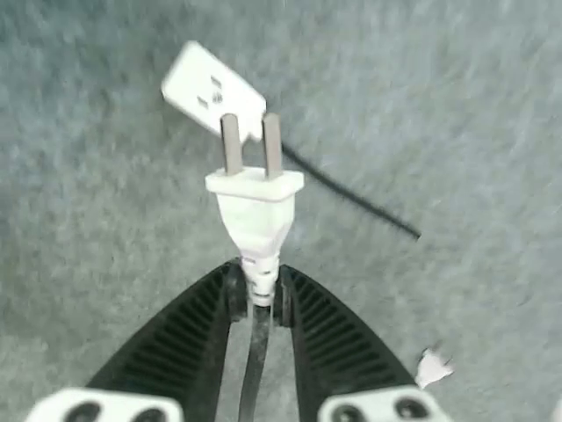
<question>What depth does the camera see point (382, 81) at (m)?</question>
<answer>Roughly 0.235 metres</answer>
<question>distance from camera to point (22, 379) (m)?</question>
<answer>Roughly 0.261 metres</answer>
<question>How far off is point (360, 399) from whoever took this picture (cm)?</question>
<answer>Roughly 7.4 centimetres</answer>
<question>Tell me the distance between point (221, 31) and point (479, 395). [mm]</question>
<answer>Roughly 375 millimetres</answer>
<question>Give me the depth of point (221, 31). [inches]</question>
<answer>Roughly 8.2 inches</answer>
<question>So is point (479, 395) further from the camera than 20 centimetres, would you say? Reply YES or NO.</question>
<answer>YES</answer>
